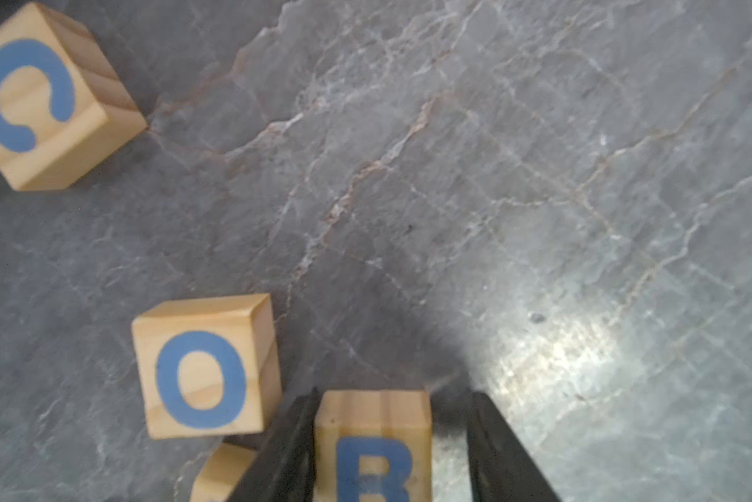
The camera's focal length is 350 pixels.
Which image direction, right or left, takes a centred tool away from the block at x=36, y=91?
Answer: Right.
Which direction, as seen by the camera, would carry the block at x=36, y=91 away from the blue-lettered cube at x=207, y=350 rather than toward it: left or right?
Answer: Left.
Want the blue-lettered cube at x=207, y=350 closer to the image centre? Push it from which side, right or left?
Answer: Left.
